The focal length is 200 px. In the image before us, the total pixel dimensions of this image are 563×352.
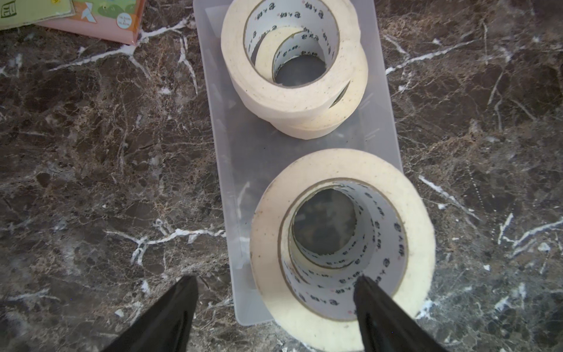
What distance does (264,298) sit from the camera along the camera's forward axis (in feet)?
0.38

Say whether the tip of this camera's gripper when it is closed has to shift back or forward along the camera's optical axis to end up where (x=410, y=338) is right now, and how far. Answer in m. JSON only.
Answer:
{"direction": "back", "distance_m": 0.034}

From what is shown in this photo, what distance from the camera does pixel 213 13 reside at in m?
0.21

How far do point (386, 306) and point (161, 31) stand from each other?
328 millimetres

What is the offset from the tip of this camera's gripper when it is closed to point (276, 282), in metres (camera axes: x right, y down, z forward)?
(0.000, 0.009, 0.022)

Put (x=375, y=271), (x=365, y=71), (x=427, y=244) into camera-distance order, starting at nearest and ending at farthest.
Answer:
(x=427, y=244), (x=375, y=271), (x=365, y=71)

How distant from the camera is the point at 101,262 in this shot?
22.9 centimetres

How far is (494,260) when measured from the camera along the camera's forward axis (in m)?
0.23

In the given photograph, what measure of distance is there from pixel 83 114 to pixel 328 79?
0.28 metres

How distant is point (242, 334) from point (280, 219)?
0.609ft

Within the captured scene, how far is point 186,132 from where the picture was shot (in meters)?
0.24

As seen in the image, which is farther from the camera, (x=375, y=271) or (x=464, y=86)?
(x=464, y=86)

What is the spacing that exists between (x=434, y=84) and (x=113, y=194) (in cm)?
40.5

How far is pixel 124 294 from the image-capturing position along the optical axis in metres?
0.23

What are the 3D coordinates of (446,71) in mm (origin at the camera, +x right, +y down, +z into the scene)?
(210, -119, 242)

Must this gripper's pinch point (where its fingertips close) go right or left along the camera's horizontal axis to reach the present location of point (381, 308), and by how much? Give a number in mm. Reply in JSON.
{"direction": "right", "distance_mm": 40}

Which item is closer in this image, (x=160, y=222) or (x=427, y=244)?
(x=427, y=244)

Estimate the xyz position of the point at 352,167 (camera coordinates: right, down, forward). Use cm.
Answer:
(4.7, -0.4, 12.2)

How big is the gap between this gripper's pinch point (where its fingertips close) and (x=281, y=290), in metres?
0.03

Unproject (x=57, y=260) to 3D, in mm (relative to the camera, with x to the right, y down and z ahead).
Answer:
(-254, 93, 229)

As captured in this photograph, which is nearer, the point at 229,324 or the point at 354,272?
the point at 354,272

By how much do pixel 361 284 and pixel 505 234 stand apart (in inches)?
10.67

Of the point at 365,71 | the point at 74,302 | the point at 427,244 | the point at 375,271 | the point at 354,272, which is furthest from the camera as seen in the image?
the point at 74,302

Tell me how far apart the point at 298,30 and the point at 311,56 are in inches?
1.69

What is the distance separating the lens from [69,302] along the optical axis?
227mm

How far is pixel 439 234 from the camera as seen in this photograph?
0.763 ft

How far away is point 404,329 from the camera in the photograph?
6.4cm
